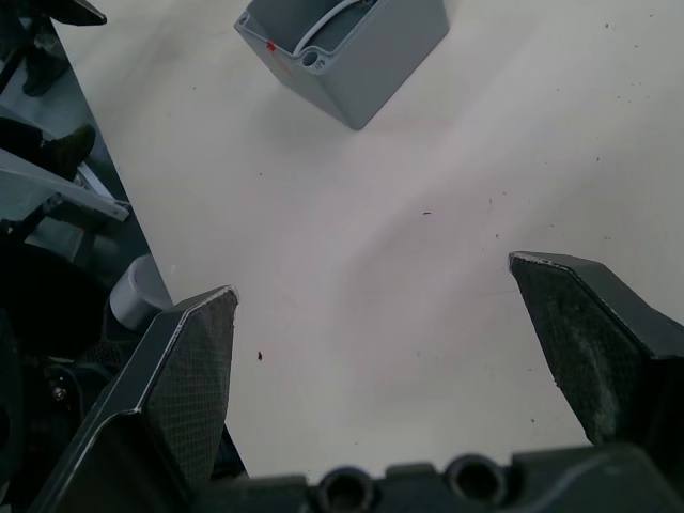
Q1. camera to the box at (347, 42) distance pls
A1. about 16.7 cm

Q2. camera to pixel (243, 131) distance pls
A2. about 23.2 cm

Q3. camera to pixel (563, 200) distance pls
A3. about 15.1 cm

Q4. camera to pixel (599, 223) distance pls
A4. about 14.3 cm

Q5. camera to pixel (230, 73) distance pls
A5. about 25.8 cm

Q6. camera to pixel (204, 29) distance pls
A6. about 29.0 cm

